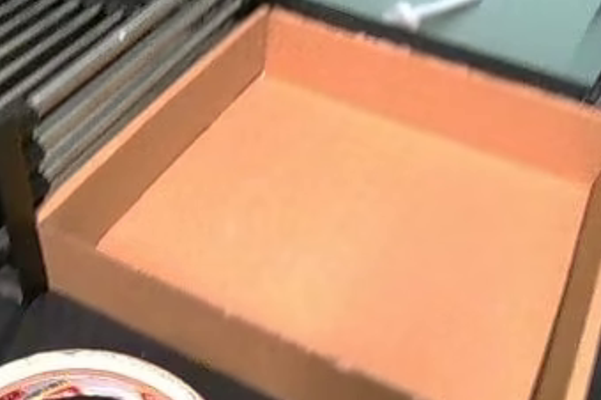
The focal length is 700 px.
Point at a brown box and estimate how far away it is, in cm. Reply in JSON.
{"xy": [372, 227], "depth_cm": 32.6}
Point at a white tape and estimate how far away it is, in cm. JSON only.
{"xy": [68, 374], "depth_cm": 19.3}
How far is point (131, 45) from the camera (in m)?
0.300
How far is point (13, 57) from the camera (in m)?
0.408
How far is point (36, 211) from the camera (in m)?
0.265
